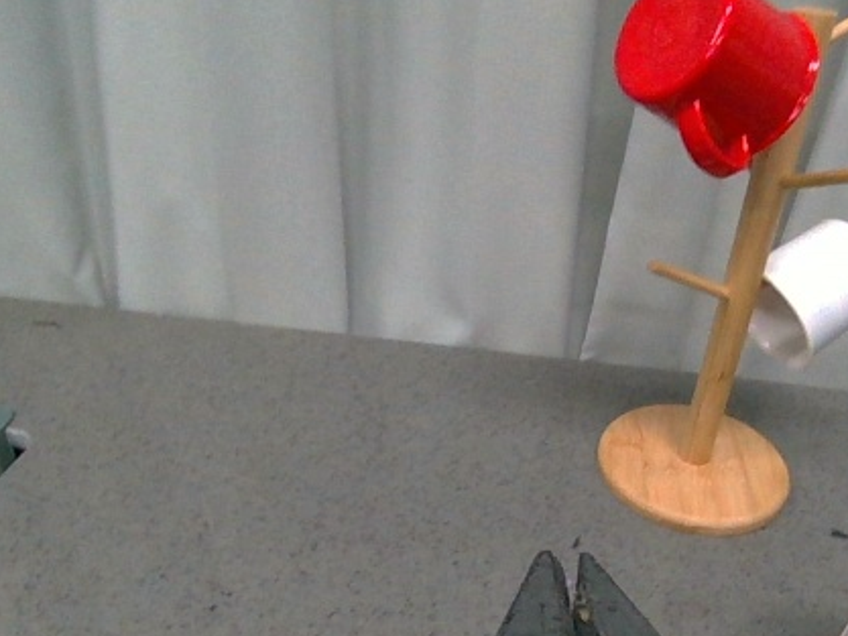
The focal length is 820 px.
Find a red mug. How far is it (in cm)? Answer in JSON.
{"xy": [718, 53], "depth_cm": 34.9}
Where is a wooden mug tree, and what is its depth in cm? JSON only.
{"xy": [710, 421], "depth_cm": 53.5}
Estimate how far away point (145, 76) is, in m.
0.594
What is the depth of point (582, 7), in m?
0.529
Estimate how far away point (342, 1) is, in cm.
56.4
